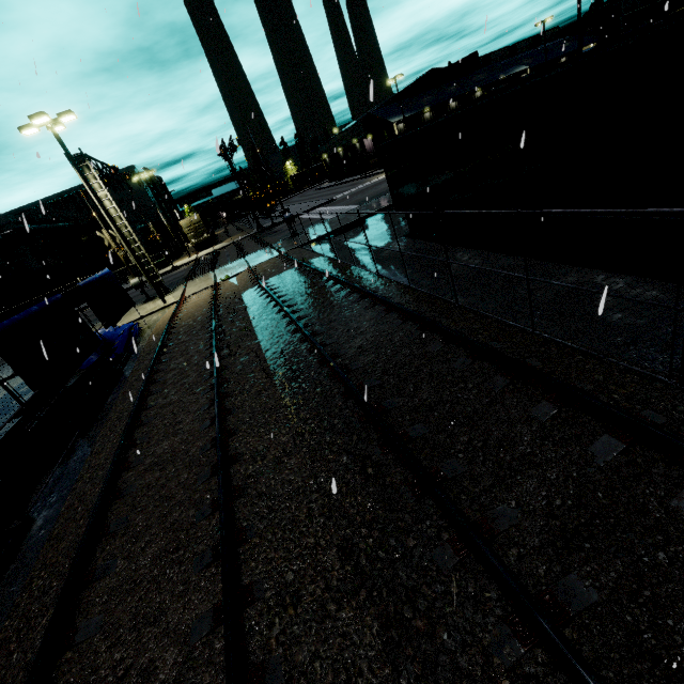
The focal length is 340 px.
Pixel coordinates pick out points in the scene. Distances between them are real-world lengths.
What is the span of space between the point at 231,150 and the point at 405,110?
2908 centimetres

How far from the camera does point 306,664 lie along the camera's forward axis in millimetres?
2936

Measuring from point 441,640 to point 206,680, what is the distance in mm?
2139

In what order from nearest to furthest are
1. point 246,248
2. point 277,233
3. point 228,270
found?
point 228,270 → point 246,248 → point 277,233

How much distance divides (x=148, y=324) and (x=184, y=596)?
16782 millimetres

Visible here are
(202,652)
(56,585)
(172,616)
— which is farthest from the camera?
(56,585)

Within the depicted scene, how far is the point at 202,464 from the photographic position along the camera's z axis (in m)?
5.79

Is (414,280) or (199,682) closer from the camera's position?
(199,682)

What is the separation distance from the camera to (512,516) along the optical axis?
334 cm

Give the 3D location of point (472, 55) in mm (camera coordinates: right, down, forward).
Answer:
(20935, -45886, 54688)

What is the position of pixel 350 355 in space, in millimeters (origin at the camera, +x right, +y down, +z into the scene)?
(168, 281, 7188)

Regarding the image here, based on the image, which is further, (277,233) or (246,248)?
(277,233)

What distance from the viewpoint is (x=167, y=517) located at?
16.5 feet

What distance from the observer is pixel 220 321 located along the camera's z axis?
41.9 ft

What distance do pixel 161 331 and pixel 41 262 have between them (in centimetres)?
3508

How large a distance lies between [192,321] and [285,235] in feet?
57.1

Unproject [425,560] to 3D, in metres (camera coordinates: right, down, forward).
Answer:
(0.81, 2.11, 3.30)

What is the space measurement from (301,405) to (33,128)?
2016cm

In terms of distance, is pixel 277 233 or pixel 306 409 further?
pixel 277 233

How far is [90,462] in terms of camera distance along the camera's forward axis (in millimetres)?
7414

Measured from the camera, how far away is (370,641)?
9.79 feet

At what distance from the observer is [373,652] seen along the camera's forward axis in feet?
9.55

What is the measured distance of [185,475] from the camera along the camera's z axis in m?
5.72
